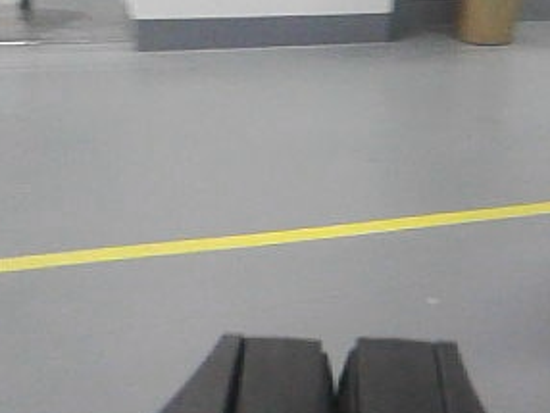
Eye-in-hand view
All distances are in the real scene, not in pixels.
how far is it the spot at pixel 466,87 to the spot at pixel 422,198
Round it.
3ft

Need the farther of the spot at pixel 422,198 and the spot at pixel 500,45 from the camera.
The spot at pixel 500,45

Camera-wise, the spot at pixel 218,148 or the spot at pixel 464,223, which is closer?
The spot at pixel 464,223

How far is the spot at pixel 158,79 from where the picture was taken? Round it.
10ft

Does the spot at pixel 466,87 fall at a range of less than 7ft from the camera?
No

Work out how far the spot at pixel 166,239 is from the camera's viewpoint. Round it.
7ft

